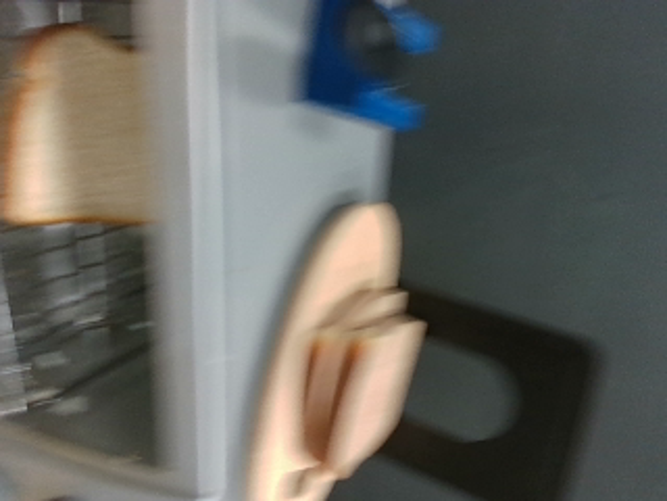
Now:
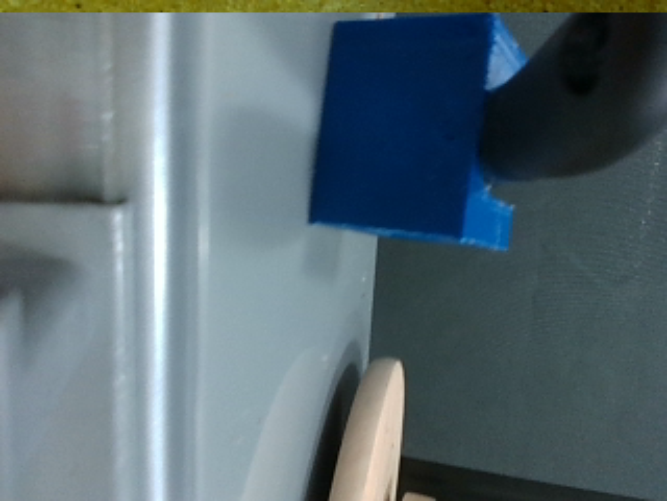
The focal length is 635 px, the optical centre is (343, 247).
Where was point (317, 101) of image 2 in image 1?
[320, 34]
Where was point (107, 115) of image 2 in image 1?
[202, 33]
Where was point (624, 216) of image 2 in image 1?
[617, 146]
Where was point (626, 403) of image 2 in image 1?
[601, 296]
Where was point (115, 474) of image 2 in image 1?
[195, 173]
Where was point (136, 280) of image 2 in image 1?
[208, 97]
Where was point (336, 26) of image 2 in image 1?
out of view
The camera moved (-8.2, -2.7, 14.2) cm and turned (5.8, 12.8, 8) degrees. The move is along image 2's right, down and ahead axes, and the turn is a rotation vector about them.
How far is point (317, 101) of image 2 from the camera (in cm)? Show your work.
Match in image 1: (320, 34)
Lens distortion: small
Without the rotation = (320, 34) rotated by (-5.8, -12.8, -8) degrees = (152, 112)
Shift in x = 152 - 317 = -165 px
Pixels from centre = 152 - 343 = -191 px
Depth = (focal length * move right - pixels from centre * move ahead) / shift = (635 * (-8.2) - (-191) * 14.2) / (-165) = (-5207 - (-2712.2)) / (-165) = -2494.8 / (-165) = 15.1 cm
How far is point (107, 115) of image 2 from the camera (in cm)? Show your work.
Match in image 1: (202, 33)
Lens distortion: small
Without the rotation = (202, 33) rotated by (-5.8, -12.8, -8) degrees = (23, 121)
Shift in x = 23 - 107 = -84 px
Pixels from centre = 23 - 343 = -320 px
Depth = (focal length * move right - pixels from centre * move ahead) / shift = (635 * (-8.2) - (-320) * 14.2) / (-84) = (-5207 - (-4544)) / (-84) = -663 / (-84) = 7.9 cm
